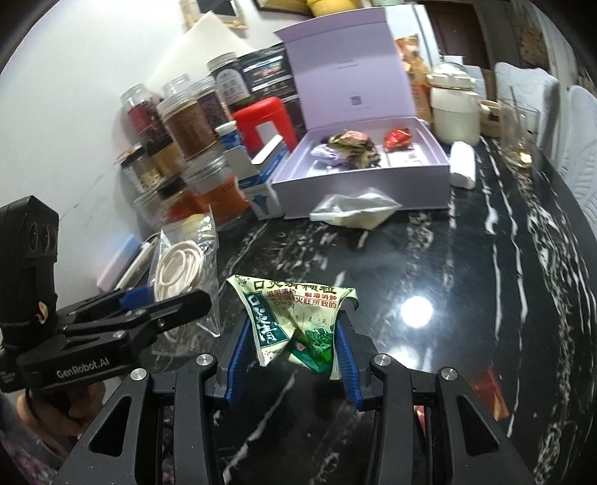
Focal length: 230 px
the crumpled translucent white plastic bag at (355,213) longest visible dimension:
80 millimeters
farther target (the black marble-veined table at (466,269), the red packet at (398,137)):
the red packet
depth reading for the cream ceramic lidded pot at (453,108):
258 millimeters
